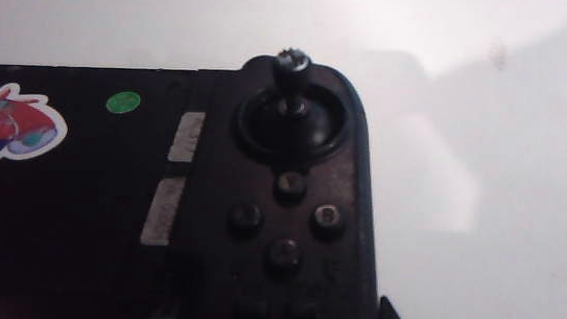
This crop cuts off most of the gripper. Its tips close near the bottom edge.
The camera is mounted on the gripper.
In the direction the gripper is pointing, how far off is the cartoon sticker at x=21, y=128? About 2.2 inches, forward only.
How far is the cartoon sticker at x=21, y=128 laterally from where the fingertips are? Estimate: 3.2 inches to the left.
